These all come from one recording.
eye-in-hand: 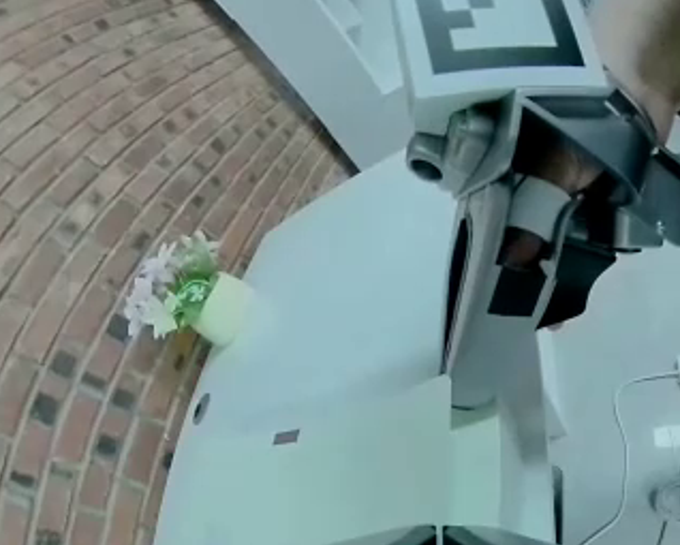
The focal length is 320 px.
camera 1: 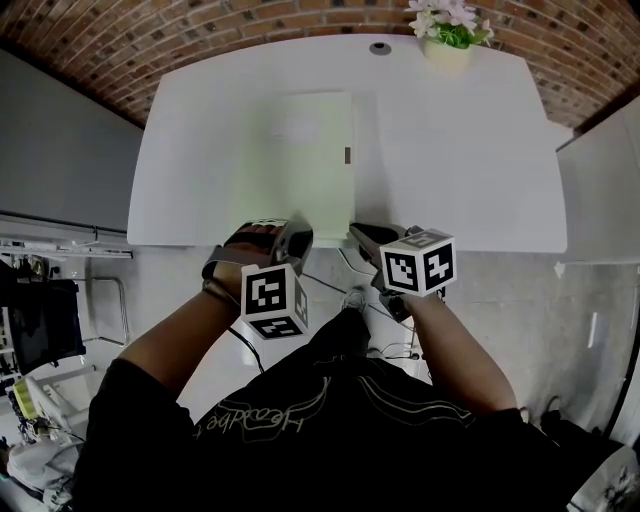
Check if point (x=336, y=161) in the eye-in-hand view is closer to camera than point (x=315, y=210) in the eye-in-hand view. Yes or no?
no
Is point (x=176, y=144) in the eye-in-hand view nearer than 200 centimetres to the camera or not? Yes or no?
yes
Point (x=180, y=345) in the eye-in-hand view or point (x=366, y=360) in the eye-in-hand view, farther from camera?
point (x=180, y=345) in the eye-in-hand view
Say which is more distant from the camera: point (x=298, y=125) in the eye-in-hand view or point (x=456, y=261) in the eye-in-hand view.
point (x=298, y=125) in the eye-in-hand view
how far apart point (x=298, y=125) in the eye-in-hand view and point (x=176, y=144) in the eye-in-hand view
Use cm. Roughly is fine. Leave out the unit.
51
